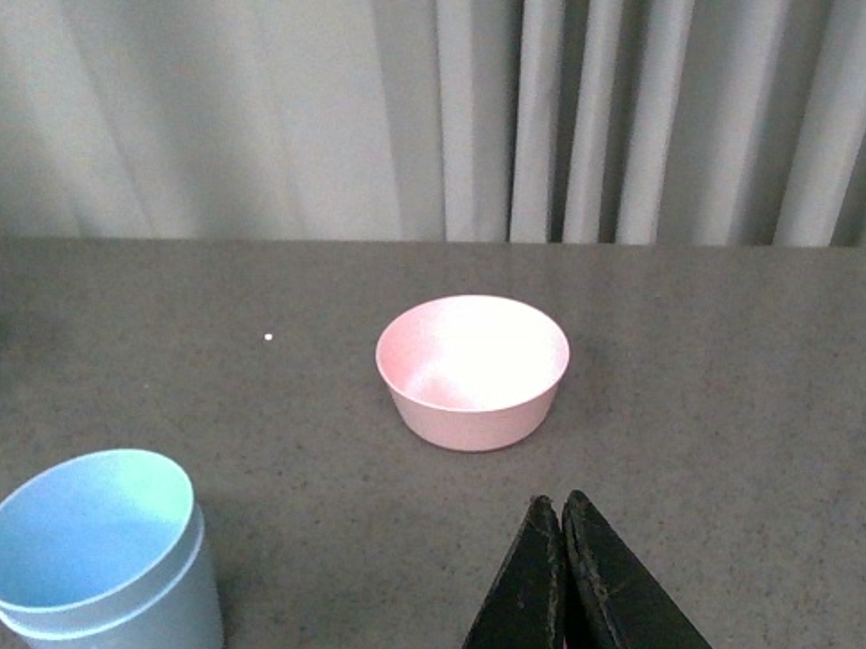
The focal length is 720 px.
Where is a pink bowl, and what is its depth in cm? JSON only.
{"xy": [473, 363], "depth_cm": 50.5}
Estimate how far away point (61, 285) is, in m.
0.61
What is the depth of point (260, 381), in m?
0.50
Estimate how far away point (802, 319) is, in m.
0.58
